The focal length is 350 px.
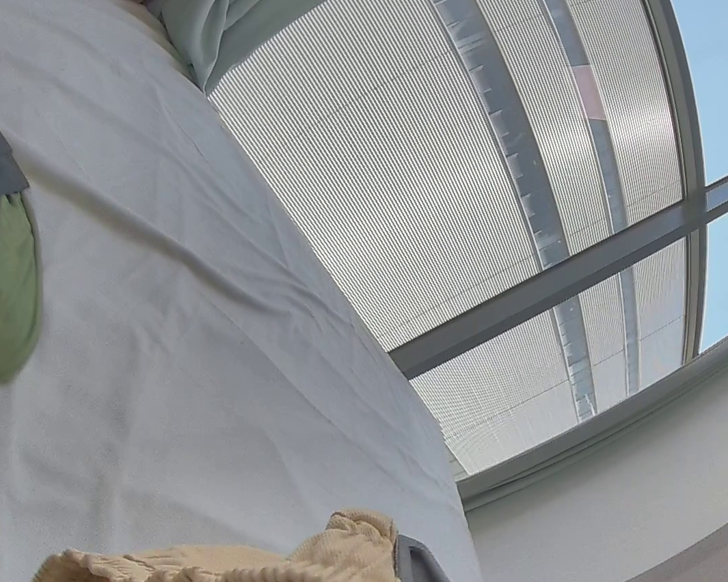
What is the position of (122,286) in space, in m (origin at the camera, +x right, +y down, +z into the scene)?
(-0.258, -0.013, 0.341)

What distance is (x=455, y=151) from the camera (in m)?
1.181

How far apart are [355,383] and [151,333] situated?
569 mm

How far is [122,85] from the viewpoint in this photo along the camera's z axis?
0.524 meters

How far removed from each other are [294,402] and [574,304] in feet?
4.570

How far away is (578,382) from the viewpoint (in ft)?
5.439

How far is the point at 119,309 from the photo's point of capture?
0.323 m

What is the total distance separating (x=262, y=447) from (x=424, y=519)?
1.900 ft

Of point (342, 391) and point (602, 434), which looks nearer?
point (342, 391)

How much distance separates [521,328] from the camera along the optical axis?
4.803 feet

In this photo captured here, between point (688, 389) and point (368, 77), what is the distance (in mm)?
2325

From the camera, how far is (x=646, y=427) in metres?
1.613

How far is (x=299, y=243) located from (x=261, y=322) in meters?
0.479

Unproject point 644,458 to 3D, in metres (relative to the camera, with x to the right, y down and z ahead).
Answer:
(1.592, 0.878, 1.493)

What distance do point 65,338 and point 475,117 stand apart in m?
1.247

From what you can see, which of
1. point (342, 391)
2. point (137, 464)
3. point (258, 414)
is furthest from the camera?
point (342, 391)

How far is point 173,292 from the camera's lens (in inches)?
16.31

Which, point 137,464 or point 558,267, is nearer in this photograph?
point 137,464

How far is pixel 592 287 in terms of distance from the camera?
55.76 inches

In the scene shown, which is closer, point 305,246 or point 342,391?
point 342,391

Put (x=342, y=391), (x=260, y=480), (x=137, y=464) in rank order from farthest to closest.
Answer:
(x=342, y=391), (x=260, y=480), (x=137, y=464)

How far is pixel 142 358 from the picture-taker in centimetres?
31.8

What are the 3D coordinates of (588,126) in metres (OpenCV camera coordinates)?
(0.833, -0.657, 1.170)
